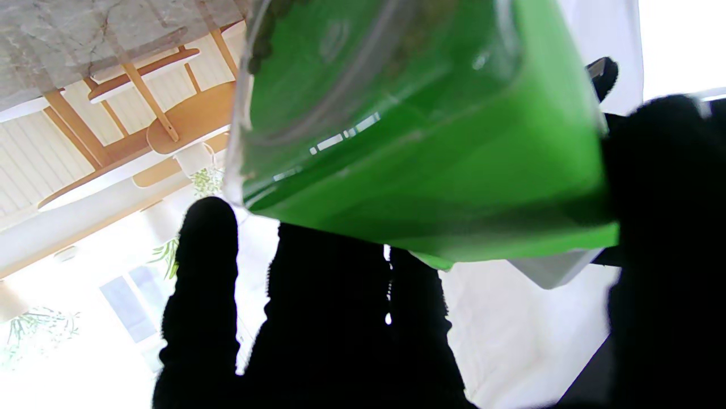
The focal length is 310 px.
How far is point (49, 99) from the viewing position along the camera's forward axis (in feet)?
1.249

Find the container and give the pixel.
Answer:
(425, 130)

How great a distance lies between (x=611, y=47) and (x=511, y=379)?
0.791m

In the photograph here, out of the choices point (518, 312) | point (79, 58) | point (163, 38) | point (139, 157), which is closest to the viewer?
point (79, 58)

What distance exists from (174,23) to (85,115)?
18.0 centimetres

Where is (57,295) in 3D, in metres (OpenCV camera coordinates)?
(-0.390, 0.115, 0.398)

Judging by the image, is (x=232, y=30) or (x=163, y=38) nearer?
(x=163, y=38)

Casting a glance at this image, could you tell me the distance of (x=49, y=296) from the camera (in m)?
0.395

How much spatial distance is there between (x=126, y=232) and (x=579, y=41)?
915mm

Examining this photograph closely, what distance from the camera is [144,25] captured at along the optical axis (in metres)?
0.325

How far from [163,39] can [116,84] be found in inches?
3.84

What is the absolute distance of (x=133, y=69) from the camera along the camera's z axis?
41.4 centimetres

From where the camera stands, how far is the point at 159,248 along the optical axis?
0.428m

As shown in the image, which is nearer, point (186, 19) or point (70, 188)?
point (186, 19)

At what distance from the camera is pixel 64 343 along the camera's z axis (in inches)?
15.86

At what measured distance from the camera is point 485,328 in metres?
0.648

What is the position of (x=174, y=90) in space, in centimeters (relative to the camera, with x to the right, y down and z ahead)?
(-25.3, -16.3, 43.1)

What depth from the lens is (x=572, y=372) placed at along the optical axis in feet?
2.511
